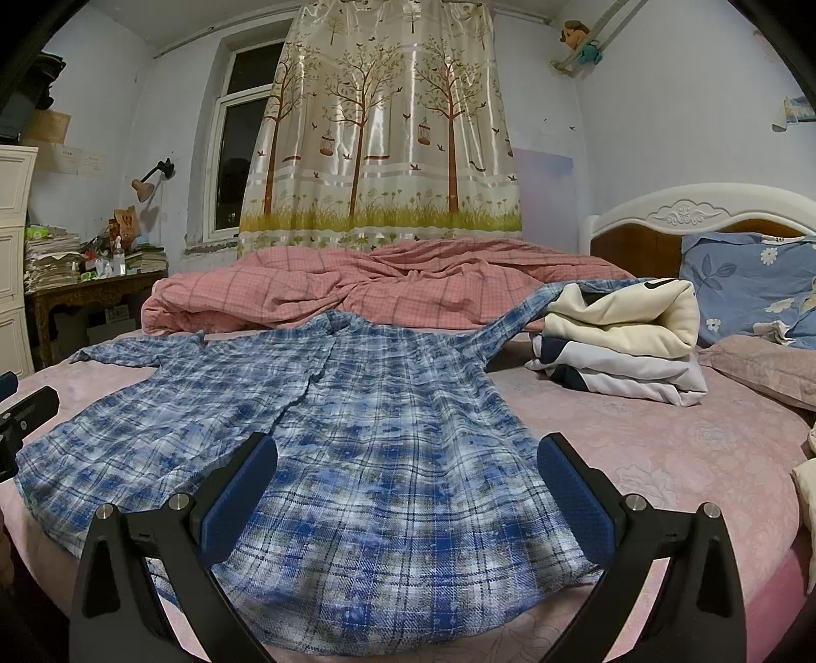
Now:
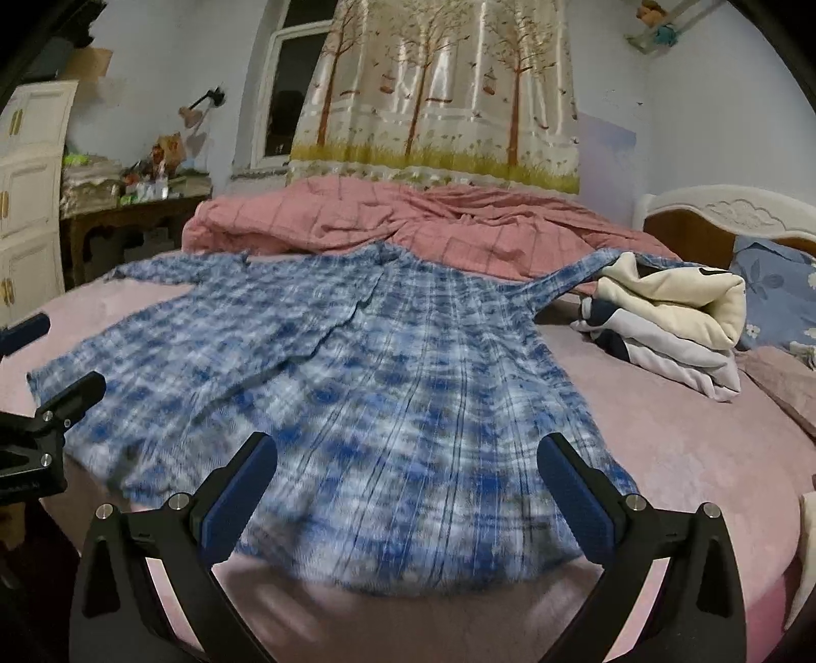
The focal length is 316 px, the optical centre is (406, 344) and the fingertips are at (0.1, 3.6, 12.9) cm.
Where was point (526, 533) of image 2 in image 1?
[484, 586]
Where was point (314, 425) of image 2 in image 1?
[274, 506]
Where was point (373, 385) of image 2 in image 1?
[327, 461]
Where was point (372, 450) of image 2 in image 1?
[328, 525]
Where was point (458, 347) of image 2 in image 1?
[410, 410]
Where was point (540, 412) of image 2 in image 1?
[490, 467]
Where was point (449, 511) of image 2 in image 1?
[405, 574]
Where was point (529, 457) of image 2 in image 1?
[482, 512]
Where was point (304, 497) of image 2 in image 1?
[269, 573]
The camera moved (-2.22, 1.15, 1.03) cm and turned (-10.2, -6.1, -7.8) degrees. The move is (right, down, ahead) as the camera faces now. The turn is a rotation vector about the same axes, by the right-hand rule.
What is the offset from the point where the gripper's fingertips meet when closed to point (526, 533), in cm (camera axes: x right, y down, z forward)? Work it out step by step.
Match in image 1: (484, 586)
Lens distortion: too large to triangulate
Estimated depth ≈ 12.9 cm
Right of the camera ≈ 6.0 cm
Down from the camera ≈ 9.5 cm
Offset = (right, down, depth) - fingertips = (6.0, 9.5, 12.9) - (0.1, 3.6, 12.9) = (5.9, 5.9, 0.0) cm
If I closed now, would that point be between the fingertips? no
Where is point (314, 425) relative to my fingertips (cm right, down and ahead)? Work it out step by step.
Match in image 1: (274, 506)
Lens distortion: too large to triangulate
Estimated depth ≈ 19.8 cm
Right of the camera ≈ -6.1 cm
Down from the camera ≈ 5.4 cm
Offset = (right, down, depth) - fingertips = (-6.1, 5.4, 19.8) - (0.1, 3.6, 12.9) = (-6.2, 1.8, 6.9) cm
If I closed now, would that point be between the fingertips? no
